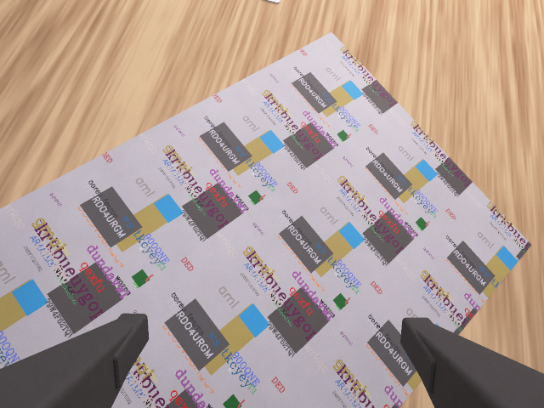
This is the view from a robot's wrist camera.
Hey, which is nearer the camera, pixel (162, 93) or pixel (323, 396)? pixel (323, 396)
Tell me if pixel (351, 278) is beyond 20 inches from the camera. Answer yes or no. no
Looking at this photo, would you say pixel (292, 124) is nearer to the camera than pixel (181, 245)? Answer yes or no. no
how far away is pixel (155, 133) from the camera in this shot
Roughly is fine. 8 inches
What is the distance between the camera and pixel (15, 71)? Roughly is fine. 8 inches
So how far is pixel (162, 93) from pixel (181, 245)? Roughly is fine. 4 inches
